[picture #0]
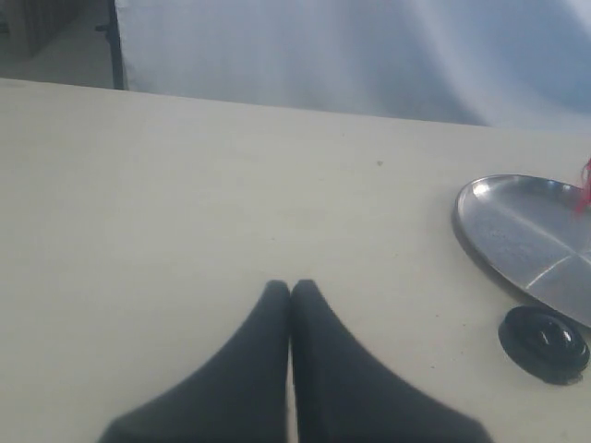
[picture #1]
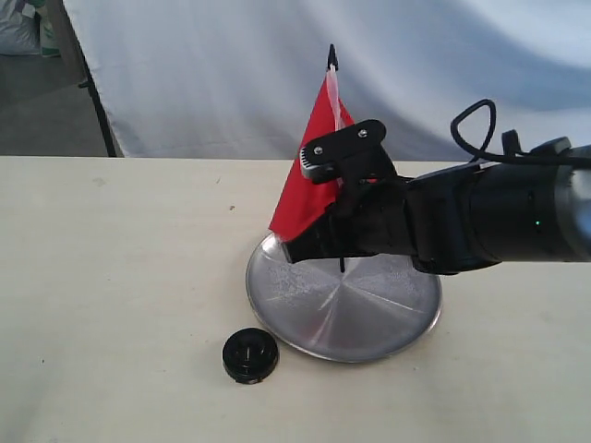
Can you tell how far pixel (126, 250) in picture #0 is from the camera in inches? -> 15.1
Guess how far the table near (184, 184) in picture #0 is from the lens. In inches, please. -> 18.7
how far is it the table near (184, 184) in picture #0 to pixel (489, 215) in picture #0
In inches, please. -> 13.0
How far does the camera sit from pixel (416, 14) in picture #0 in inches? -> 30.3
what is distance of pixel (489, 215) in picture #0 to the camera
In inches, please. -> 19.7
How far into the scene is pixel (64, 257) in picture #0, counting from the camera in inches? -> 14.5
